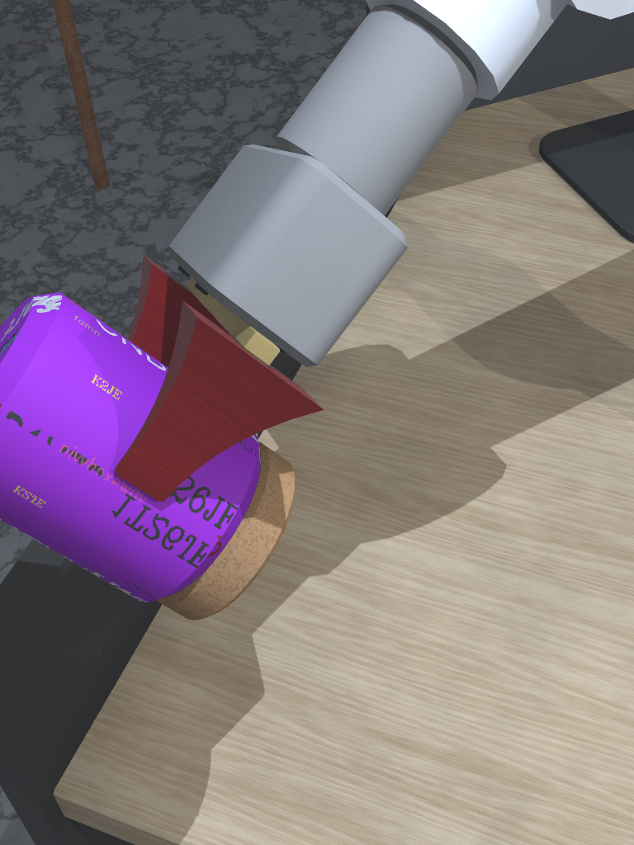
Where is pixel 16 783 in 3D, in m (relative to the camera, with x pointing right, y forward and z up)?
(-0.144, 0.502, -0.173)

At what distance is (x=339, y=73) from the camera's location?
0.318 meters

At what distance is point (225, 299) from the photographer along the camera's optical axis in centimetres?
29.2

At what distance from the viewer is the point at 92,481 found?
0.307 metres

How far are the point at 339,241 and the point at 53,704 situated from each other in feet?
1.012

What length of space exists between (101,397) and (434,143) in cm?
12.9

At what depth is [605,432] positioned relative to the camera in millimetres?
677

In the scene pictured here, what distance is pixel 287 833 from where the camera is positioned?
1.660 feet

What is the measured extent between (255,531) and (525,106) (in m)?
0.737

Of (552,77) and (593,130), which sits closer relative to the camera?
(552,77)

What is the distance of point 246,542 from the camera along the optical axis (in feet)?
1.082

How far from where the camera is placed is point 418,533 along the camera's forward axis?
62.7cm

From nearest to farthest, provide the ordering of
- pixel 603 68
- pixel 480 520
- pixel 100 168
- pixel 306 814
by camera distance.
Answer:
pixel 306 814
pixel 480 520
pixel 603 68
pixel 100 168

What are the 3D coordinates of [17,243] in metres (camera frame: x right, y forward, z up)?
(-0.536, 1.879, 0.321)

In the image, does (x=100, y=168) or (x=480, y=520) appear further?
(x=100, y=168)

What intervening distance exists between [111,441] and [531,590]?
353 millimetres

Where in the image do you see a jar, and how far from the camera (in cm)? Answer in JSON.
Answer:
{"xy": [78, 448], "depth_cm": 30.3}

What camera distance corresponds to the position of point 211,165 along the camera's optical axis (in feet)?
6.648
